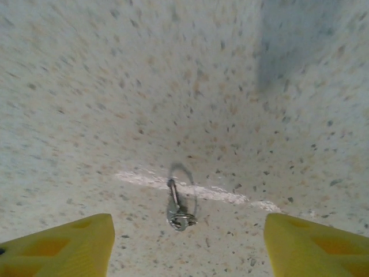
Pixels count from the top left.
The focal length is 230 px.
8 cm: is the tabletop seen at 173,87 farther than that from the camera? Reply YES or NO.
YES

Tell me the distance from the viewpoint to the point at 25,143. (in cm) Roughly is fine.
Maybe 15 cm.

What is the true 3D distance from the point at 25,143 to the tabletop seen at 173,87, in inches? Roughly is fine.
roughly 4 in

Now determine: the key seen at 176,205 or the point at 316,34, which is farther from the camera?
the key seen at 176,205

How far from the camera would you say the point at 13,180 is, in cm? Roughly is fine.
Around 16 cm.

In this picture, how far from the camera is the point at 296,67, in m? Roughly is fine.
Somewhere near 0.10 m.

